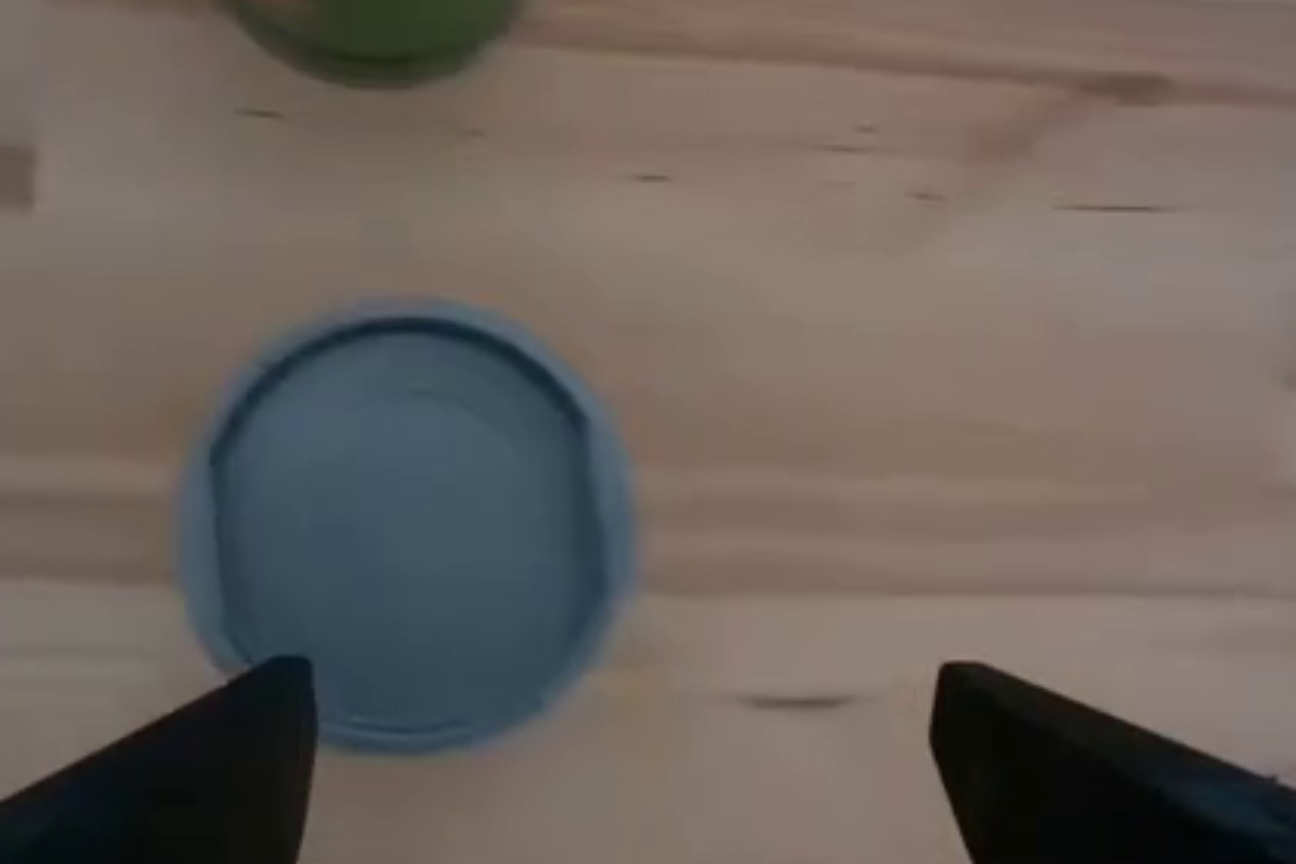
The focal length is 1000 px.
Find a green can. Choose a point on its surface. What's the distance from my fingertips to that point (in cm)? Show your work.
Where the fingertips would meet: at (642, 712), depth: about 11.0 cm
Green can: at (368, 29), depth: about 18.6 cm
Ahead = object depth - fingertip depth = 18.6 - 11.0 = 7.6 cm
Right of the fingertips: about -4.4 cm
Down from the fingertips: about -11.4 cm
Total distance = sqrt(ahead^2 + right^2 + down^2) = sqrt(7.6^2 + (-4.4)^2 + (-11.4)^2) = 14.4 cm
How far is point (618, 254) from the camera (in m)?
0.208
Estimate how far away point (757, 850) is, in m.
0.209
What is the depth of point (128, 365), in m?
0.193
